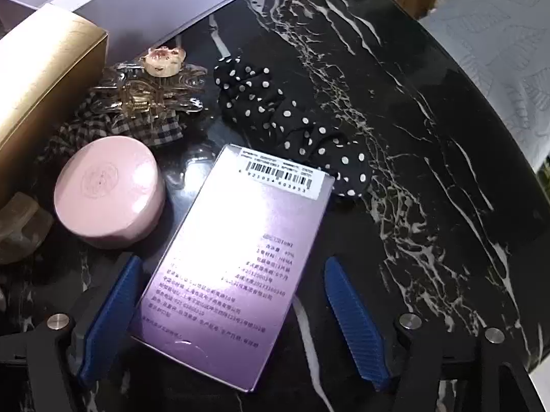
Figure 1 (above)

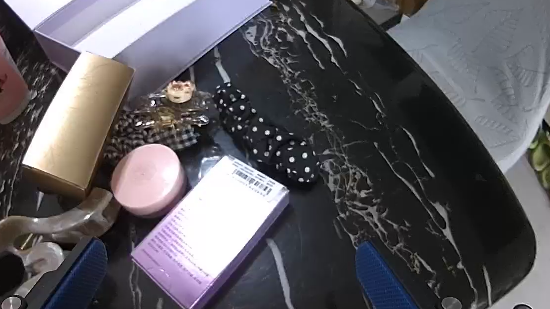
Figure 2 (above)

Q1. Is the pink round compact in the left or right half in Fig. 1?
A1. left

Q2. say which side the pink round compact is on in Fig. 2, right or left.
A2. left

